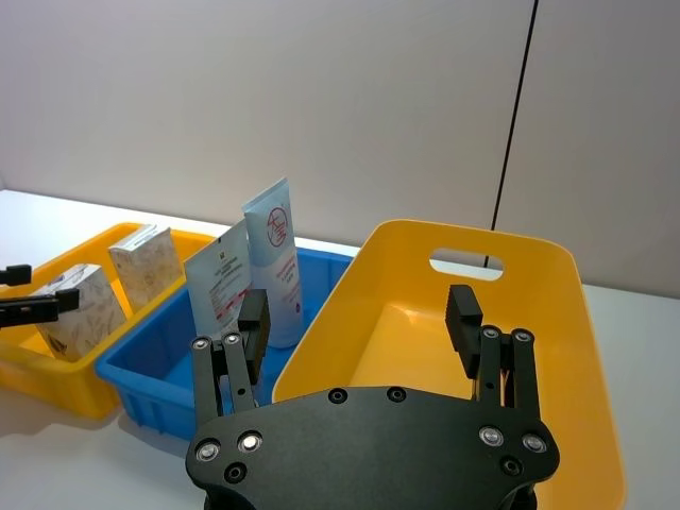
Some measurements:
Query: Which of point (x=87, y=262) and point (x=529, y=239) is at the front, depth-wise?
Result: point (x=529, y=239)
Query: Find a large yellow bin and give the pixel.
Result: (x=426, y=319)
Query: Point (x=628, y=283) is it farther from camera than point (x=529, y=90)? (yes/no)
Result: yes
